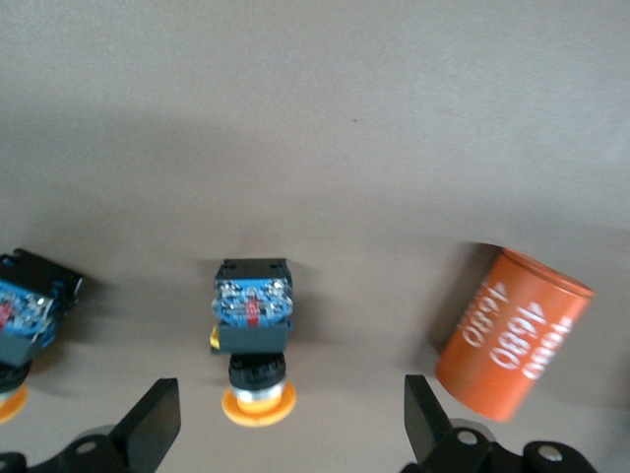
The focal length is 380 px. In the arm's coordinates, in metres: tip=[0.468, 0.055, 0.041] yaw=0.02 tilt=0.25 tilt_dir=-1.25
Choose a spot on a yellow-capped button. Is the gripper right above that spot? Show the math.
Yellow-capped button: pixel (255, 335)
Where the gripper would land: (292, 322)
Error right in the picture ~ -0.017 m
Error up in the picture ~ 0.011 m (measured in the arm's xy plane; from this camera angle, the point appears below the landing spot)
Picture right, in the arm's axes = (cos(yaw), sin(yaw)) = (cos(0.02), sin(0.02)) = (1.000, 0.020)
Picture up, in the arm's axes = (-sin(yaw), cos(yaw)) = (-0.020, 1.000)
Move = error right * picture right + error up * picture up = -0.017 * (1.000, 0.020) + 0.011 * (-0.020, 1.000) = (-0.017, 0.011) m
Target = tip + move = (0.468, 0.055) + (-0.017, 0.011) = (0.451, 0.066) m
Distance to move = sqrt((-0.017)**2 + 0.011**2) = 0.02025 m
Lined up (within 0.02 m)? 0.02025 >= 0.02, so no
